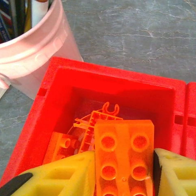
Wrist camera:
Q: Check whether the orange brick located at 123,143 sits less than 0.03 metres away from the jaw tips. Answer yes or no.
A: yes
